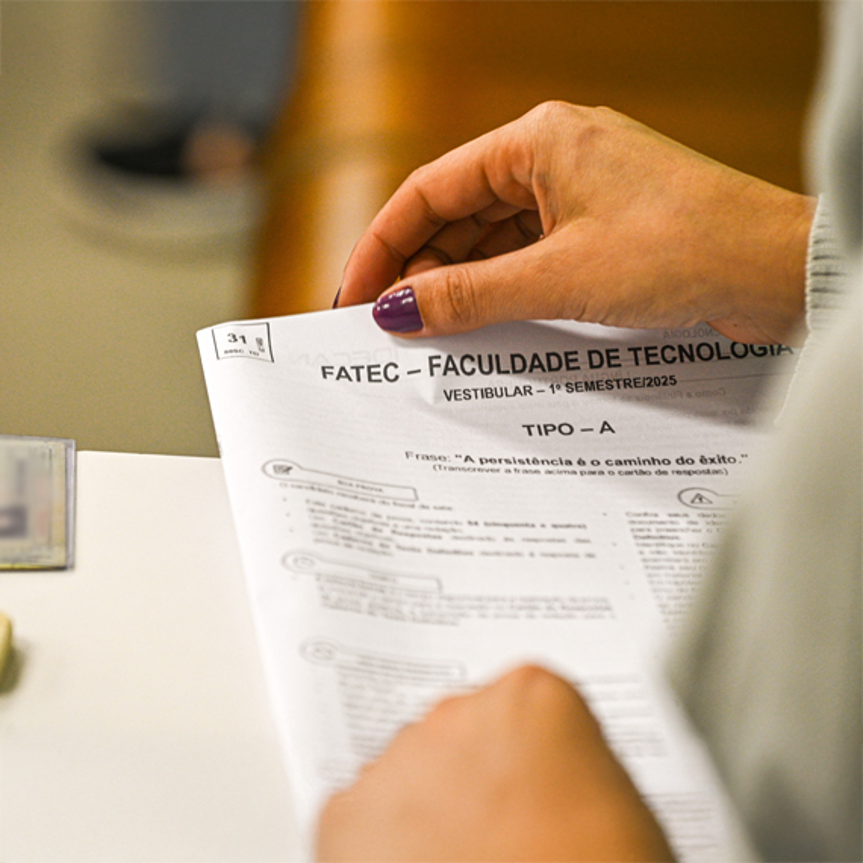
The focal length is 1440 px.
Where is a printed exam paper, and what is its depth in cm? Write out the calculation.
Pixel: (480, 526)
Edge pixels: (230, 494), (712, 548)
Span in pixels = √((712 − 230)² + (548 − 494)²) = 485 px
Real span ≈ 15.5 cm
Depth = focal length × real span ÷ span in pixels = 1440 × 15.5 ÷ 485 = 46.0 cm
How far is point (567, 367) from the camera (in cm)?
52.7
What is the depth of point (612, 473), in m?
0.485
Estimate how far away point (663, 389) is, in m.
0.522
